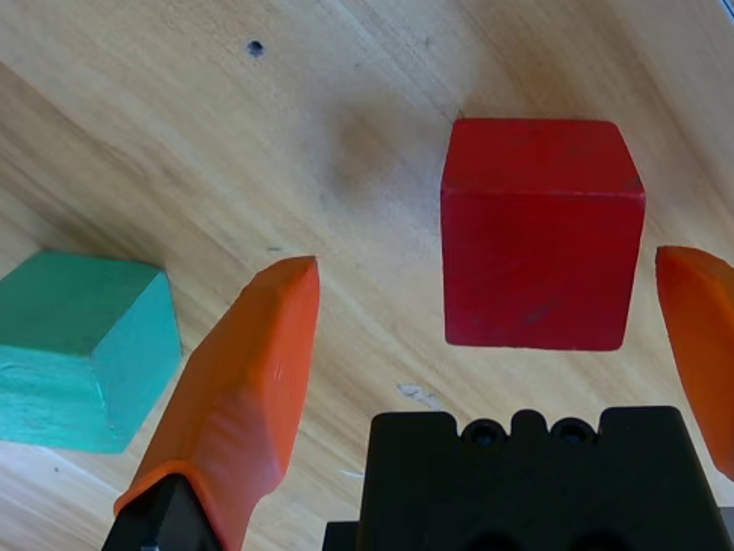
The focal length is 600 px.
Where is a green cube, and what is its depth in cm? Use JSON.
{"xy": [65, 351], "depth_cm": 14.9}
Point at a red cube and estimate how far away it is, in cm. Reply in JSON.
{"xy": [541, 233], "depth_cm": 11.9}
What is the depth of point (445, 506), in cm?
6.5
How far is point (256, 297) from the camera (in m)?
0.118
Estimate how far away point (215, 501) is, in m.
0.087
